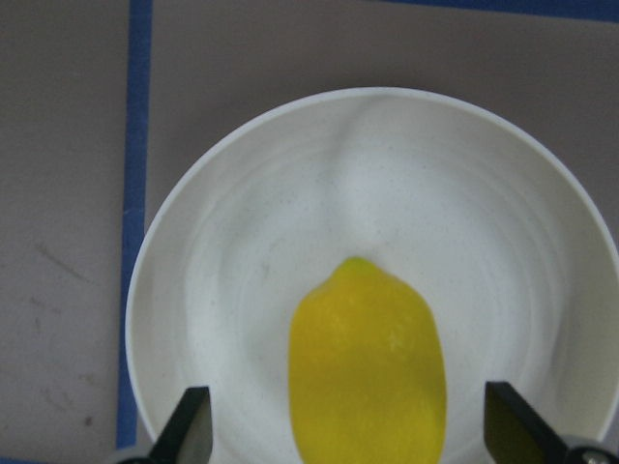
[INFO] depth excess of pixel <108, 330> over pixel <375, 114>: 3.6 cm
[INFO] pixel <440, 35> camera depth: 18.5 cm
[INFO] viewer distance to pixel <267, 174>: 18.5 cm
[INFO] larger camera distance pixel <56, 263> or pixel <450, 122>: pixel <56, 263>
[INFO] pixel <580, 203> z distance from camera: 16.9 cm
